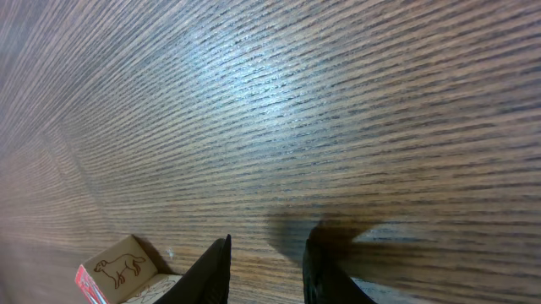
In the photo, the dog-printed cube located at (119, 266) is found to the left of the gripper.
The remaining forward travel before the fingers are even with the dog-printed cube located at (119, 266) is 4 cm.
